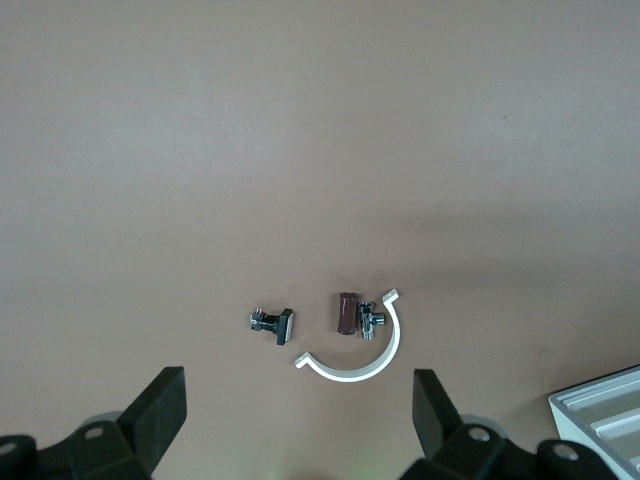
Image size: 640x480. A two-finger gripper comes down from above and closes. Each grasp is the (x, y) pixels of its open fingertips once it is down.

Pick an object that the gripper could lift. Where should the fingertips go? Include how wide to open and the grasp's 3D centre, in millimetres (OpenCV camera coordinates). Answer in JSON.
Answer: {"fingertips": [[365, 350], [400, 362]], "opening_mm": 62, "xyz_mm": [98, 183, 631]}

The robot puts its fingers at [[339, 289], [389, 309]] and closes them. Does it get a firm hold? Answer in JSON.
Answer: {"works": false, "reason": "blocked"}

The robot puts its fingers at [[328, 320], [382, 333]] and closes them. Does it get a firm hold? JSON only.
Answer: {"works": true}

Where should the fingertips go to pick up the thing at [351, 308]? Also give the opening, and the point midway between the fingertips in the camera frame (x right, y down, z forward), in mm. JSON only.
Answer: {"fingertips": [[350, 336], [366, 295]], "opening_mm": 73, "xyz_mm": [56, 114, 616]}

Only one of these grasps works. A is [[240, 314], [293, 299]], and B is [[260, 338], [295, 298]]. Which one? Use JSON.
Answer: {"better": "B", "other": "slips"}

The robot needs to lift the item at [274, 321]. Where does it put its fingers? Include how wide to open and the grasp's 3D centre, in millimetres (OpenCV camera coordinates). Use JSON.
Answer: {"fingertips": [[257, 339], [296, 301]], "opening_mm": 90, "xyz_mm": [-73, 122, 616]}

